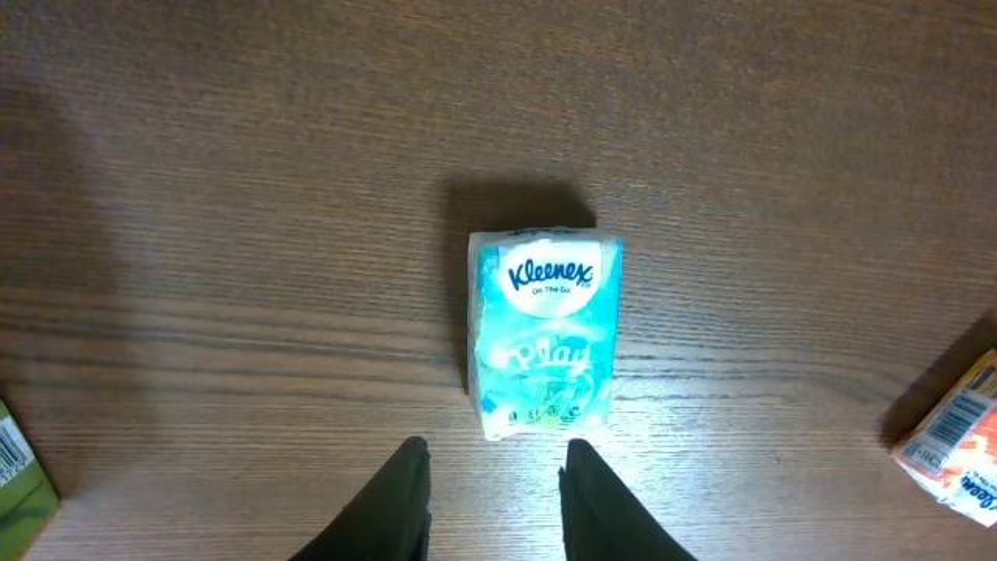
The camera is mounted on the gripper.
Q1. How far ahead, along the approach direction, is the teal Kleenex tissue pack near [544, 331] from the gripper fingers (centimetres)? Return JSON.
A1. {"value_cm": 8.2}

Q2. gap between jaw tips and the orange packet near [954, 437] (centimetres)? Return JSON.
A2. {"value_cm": 27.3}

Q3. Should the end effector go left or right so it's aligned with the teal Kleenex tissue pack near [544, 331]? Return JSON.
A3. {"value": "right"}

